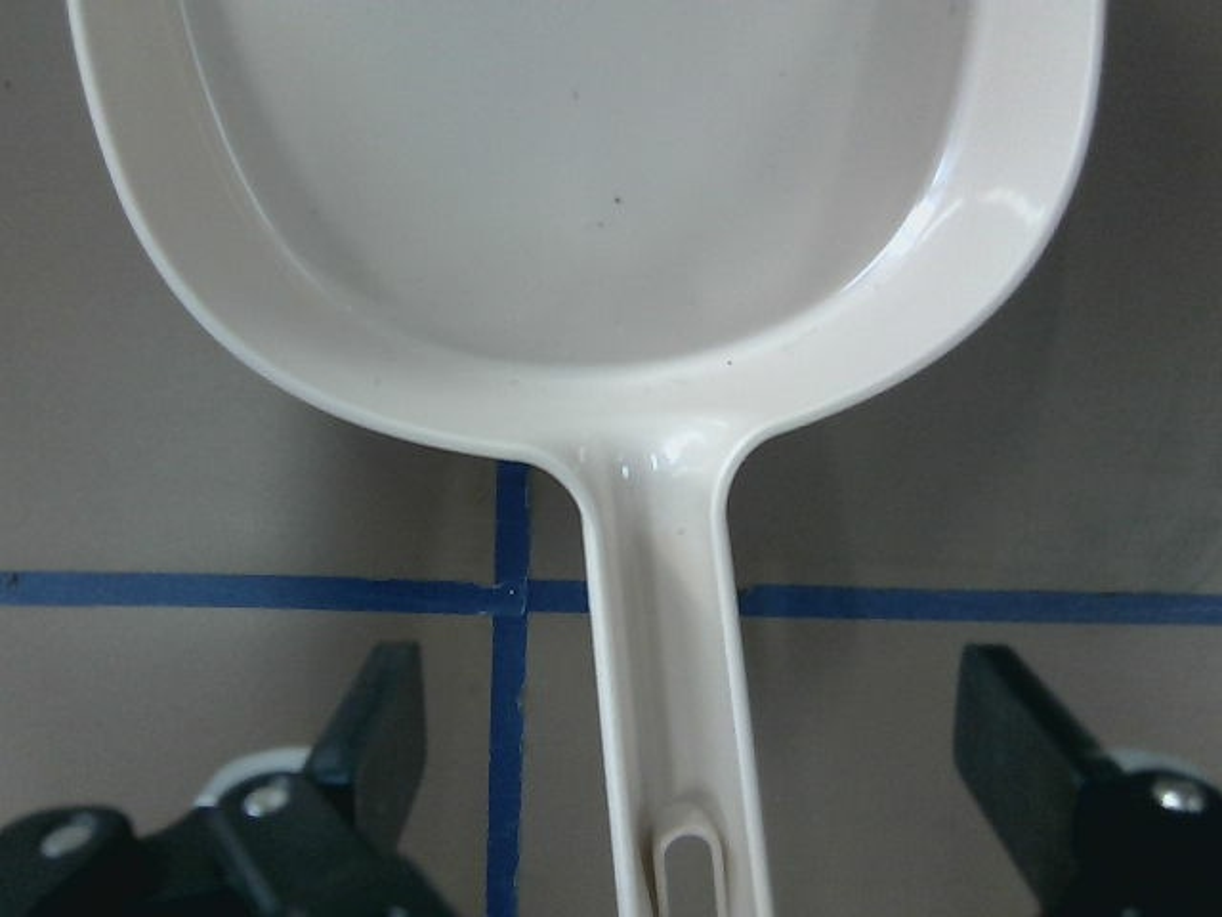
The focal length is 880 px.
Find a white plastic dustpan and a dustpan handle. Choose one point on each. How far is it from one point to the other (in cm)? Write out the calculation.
White plastic dustpan: pixel (604, 243), depth ≈ 24.1 cm
Dustpan handle: pixel (663, 610), depth ≈ 19.3 cm
Difference in the image plane ≈ 9.3 cm
Depth difference = 24.1 - 19.3 = 4.8 cm
Straight-line distance = √(difference in the image plane² + depth difference²) = √(9.3² + 4.8²) = 10.5 cm
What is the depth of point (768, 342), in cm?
24.2
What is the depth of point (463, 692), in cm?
25.7
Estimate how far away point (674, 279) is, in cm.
24.3
